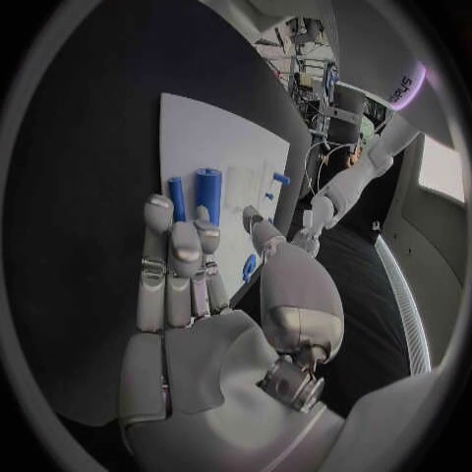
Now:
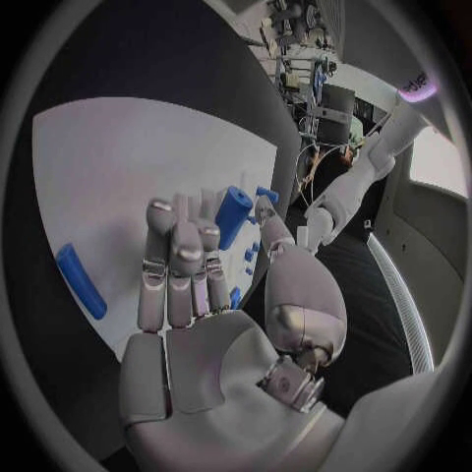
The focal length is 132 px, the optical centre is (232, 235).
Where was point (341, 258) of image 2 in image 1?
[348, 255]
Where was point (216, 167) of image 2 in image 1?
[250, 151]
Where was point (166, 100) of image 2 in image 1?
[228, 106]
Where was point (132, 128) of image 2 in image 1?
[212, 118]
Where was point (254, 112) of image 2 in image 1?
[274, 115]
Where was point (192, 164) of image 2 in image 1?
[238, 146]
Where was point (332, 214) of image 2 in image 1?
[334, 202]
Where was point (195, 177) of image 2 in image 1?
[238, 155]
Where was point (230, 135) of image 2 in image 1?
[259, 131]
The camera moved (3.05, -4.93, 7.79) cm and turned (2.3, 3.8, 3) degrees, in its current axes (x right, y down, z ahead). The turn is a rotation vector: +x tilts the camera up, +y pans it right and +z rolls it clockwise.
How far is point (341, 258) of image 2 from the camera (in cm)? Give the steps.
Match in image 1: (348, 255)
Lens distortion: too large to triangulate
Depth ≈ 154.7 cm
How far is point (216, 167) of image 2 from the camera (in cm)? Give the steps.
Match in image 1: (250, 151)
Lens distortion: too large to triangulate
Depth ≈ 15.2 cm
